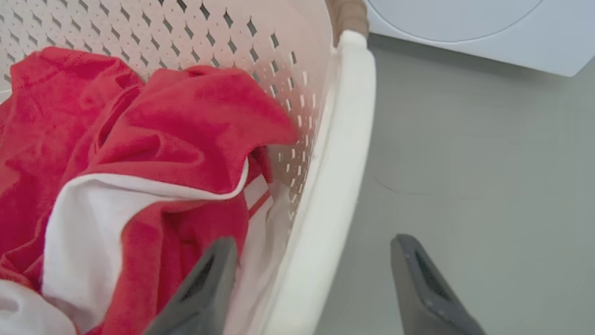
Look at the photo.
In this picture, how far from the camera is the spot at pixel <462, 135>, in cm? 28.7 centimeters
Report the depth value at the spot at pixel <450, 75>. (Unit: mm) 314 millimeters
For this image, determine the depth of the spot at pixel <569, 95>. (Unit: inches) 12.0 inches
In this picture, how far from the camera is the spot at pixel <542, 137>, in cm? 28.6 centimeters
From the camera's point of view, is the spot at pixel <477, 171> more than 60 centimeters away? No
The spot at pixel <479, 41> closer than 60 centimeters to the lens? Yes
